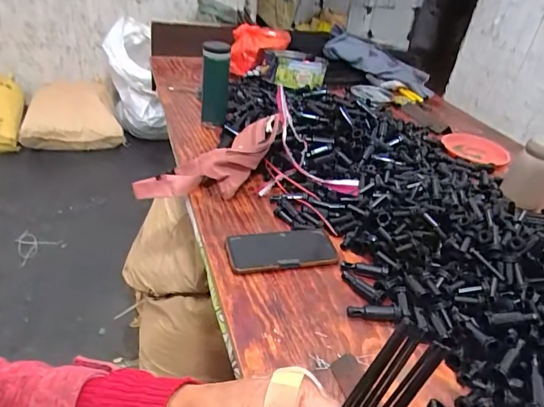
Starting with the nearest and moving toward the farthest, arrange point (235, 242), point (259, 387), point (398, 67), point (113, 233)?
point (259, 387) → point (235, 242) → point (398, 67) → point (113, 233)

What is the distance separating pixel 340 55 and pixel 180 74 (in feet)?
1.960

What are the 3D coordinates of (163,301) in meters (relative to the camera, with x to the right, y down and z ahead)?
(-0.292, 0.265, 1.117)

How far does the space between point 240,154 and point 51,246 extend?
4.587 feet

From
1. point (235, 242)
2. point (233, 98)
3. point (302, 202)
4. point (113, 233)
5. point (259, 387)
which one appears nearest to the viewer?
point (259, 387)

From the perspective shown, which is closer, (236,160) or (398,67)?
(236,160)

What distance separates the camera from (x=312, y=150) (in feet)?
2.842

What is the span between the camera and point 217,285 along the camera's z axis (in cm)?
56.3

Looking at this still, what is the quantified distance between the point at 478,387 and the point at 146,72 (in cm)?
237.6

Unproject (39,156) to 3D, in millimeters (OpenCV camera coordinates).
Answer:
(-1359, -275, 2418)

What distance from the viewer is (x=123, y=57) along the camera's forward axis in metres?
2.654

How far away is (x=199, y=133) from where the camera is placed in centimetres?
96.2

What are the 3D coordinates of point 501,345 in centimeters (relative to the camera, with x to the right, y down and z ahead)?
(27.4, 16.9, 49.2)

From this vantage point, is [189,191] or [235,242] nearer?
[235,242]

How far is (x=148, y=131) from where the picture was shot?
2682 mm

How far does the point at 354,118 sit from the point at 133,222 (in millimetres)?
1301

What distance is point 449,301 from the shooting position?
0.550 meters

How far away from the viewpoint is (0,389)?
0.286 metres

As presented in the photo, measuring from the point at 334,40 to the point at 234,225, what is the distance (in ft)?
3.758

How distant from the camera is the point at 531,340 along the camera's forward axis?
49.7cm

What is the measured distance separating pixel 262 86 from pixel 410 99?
58.4 cm

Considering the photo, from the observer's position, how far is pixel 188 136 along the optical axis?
0.964 metres

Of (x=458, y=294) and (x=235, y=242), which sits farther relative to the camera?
(x=235, y=242)
